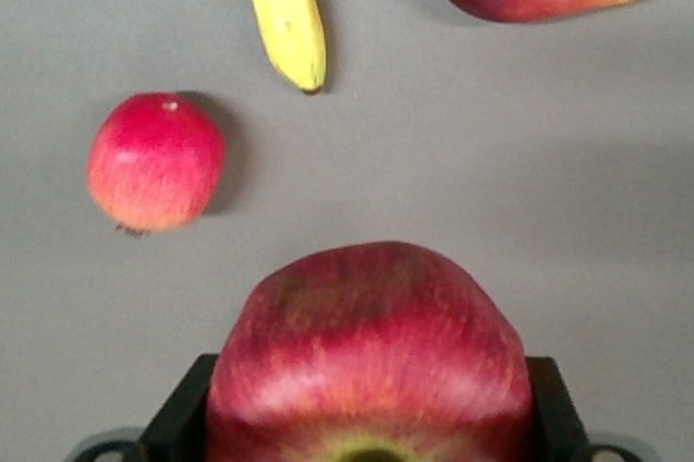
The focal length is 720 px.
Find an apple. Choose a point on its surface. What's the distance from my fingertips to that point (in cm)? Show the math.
Where the fingertips would meet: pixel (375, 410), depth ≈ 16.4 cm
Apple: pixel (370, 400), depth ≈ 12.3 cm
Forward = object depth − fingertip depth = 12.3 − 16.4 = -4.1 cm
Right of the fingertips ≈ 0.2 cm
Down from the fingertips ≈ -1.7 cm
Straight-line distance = √(forward² + right² + down²) = √((-4.1)² + 0.2² + (-1.7)²) = 4.4 cm
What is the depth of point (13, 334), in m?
0.487
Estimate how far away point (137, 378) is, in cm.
48.5
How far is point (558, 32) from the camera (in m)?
0.421
